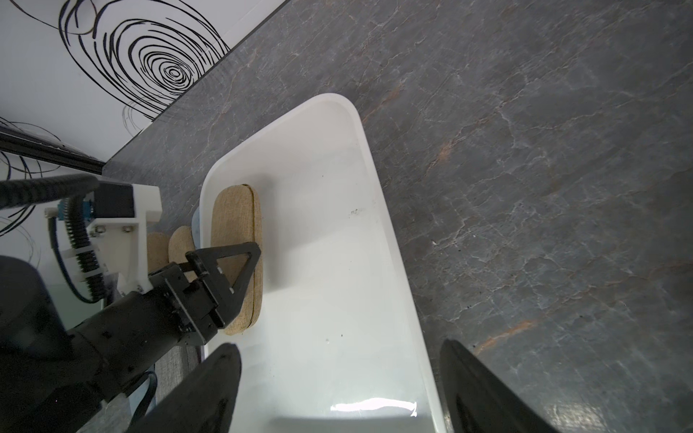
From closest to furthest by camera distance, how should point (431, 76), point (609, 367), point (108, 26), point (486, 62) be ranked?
point (609, 367) < point (486, 62) < point (431, 76) < point (108, 26)

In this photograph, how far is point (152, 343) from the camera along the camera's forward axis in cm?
18.8

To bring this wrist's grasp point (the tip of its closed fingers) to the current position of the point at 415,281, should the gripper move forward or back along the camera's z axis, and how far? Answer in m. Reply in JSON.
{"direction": "forward", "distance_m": 0.160}

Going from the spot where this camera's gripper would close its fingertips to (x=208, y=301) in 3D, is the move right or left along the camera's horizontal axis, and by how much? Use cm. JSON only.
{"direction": "left", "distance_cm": 11.2}

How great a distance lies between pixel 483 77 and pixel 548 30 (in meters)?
0.06

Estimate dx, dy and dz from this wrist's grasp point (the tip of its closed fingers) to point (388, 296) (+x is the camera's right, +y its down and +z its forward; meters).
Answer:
(0.053, 0.031, 0.167)

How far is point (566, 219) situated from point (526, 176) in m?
0.05

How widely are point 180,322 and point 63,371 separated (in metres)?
0.07

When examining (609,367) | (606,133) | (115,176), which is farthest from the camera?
(115,176)

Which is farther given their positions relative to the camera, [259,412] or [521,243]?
[259,412]

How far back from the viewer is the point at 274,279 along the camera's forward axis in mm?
336

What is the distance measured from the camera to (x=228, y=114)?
46.1cm

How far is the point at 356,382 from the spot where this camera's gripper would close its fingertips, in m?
0.21

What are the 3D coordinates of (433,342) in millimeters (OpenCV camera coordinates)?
(93, 116, 238)

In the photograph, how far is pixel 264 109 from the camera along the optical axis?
416 millimetres

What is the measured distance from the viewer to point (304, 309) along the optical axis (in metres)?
0.31

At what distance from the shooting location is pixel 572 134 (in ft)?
0.71

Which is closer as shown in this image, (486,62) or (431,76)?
(486,62)

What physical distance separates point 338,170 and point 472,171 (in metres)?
0.15

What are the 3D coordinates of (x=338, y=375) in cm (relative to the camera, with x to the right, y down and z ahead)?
(-0.2, 16.8, 27.4)

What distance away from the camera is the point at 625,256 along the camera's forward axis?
0.615 ft

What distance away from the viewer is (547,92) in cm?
22.9

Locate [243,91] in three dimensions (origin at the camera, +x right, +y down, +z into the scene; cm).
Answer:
(-17.8, -21.5, 45.1)

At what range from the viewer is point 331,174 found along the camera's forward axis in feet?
1.05

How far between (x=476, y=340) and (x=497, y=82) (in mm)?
241

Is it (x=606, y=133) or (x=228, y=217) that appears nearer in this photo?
(x=606, y=133)

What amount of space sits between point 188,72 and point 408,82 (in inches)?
21.06
